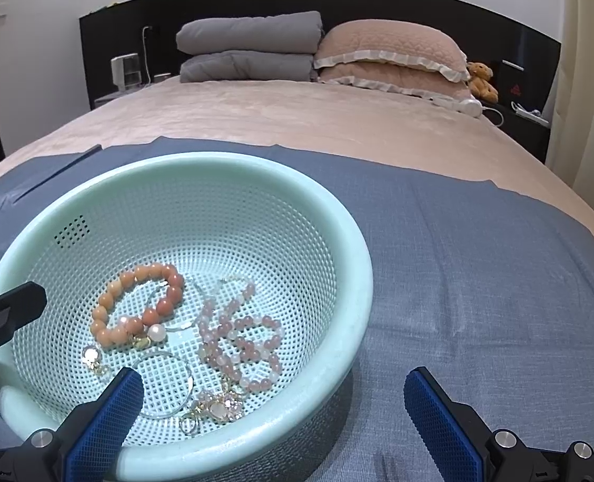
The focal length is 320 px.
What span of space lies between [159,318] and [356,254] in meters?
0.133

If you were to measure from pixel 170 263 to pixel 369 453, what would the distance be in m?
0.191

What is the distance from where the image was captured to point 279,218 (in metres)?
0.213

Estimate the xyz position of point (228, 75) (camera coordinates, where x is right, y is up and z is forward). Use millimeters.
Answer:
(-271, 708, 1223)

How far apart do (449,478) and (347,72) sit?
4.560ft

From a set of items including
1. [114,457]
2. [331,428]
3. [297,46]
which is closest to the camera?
[114,457]

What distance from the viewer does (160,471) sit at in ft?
0.240

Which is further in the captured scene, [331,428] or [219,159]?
[219,159]

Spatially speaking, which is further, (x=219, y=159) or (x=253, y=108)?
(x=253, y=108)

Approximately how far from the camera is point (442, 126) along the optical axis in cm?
73.4

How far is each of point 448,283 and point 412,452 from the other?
147 millimetres

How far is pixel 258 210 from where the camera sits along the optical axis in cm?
22.1

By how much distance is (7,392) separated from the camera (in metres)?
0.084

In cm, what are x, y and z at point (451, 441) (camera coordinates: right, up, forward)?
(4.4, -5.2, 6.9)

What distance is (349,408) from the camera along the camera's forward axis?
159 millimetres

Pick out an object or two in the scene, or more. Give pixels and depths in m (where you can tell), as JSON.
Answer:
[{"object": "strand", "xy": [242, 346]}, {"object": "basket", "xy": [355, 267], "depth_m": 0.143}, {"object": "bed", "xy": [297, 114], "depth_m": 0.668}, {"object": "cloth", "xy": [508, 299], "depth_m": 0.232}, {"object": "bracelet", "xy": [138, 307]}]

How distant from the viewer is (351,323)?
0.119m

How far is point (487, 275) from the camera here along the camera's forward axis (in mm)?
254
